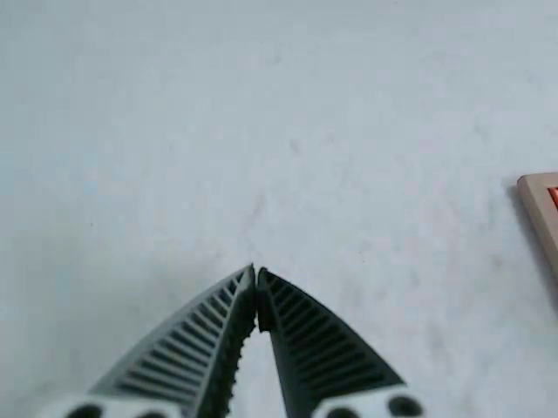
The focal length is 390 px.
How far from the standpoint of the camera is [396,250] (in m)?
0.189

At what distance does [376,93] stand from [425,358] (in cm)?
15.3

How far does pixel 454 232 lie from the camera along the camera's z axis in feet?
0.631

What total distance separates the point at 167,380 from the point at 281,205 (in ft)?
0.428

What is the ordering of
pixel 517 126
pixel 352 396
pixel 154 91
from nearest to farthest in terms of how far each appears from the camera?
pixel 352 396 < pixel 517 126 < pixel 154 91

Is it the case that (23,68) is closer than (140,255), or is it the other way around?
(140,255)

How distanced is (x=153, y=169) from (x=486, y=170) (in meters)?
0.181

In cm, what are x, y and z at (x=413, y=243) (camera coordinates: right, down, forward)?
(6.5, 1.7, 19.0)

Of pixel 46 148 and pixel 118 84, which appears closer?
pixel 46 148

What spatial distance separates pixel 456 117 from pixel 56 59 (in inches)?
10.47

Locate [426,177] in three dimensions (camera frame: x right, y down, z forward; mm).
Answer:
(78, -17, 209)

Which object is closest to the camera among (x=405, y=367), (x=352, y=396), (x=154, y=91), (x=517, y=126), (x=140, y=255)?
(x=352, y=396)

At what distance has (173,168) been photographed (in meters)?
0.221

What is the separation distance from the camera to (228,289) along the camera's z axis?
11.3 cm

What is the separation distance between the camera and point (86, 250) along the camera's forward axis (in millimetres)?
199

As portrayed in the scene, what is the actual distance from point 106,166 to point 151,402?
0.177m

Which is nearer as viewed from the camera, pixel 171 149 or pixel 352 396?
pixel 352 396

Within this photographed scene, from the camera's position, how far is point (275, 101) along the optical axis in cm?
24.2

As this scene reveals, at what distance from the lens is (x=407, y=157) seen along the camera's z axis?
21.6 cm

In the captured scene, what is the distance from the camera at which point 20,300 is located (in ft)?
0.616

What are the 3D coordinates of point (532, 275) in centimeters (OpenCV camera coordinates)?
(11.5, 3.1, 18.0)

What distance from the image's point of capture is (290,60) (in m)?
0.259

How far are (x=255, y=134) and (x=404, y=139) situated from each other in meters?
0.084
